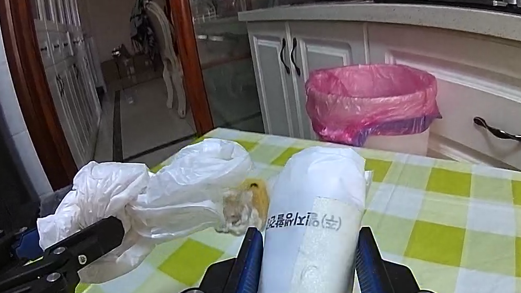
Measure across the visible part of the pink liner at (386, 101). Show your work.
Real size ≈ 22.4 cm
Opposite edges: (307, 111), (435, 96)
Size in pixels = √((435 − 307)² + (111 − 96)²) = 129 px
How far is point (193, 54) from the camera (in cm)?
136.1
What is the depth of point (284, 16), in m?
0.981
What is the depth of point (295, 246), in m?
0.106
